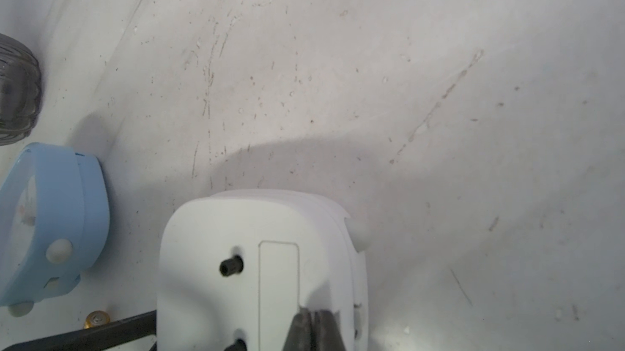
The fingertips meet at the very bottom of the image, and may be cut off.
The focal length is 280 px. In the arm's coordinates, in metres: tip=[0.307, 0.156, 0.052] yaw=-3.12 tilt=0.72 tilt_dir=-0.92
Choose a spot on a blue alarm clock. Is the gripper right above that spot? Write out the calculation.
Blue alarm clock: at (50, 218)
Going straight down, the gripper lands at: (352, 293)
Offset right in the picture ≈ -0.177 m
Offset up in the picture ≈ 0.027 m
Picture right, in the arm's axes = (cos(yaw), sin(yaw)) = (cos(-3.12), sin(-3.12)) = (-1.000, -0.022)
Picture up, in the arm's axes = (-sin(yaw), cos(yaw)) = (0.022, -1.000)
Move = offset right × picture right + offset up × picture up = -0.177 × (-1.000, -0.022) + 0.027 × (0.022, -1.000) = (0.178, -0.023) m
Goal = tip + move = (0.307, 0.156) + (0.178, -0.023) = (0.485, 0.133) m
Length of the move = √(0.178² + (-0.023)²) = 0.179 m
Lined up (within 0.02 m)? 0.179 ≥ 0.02, so no
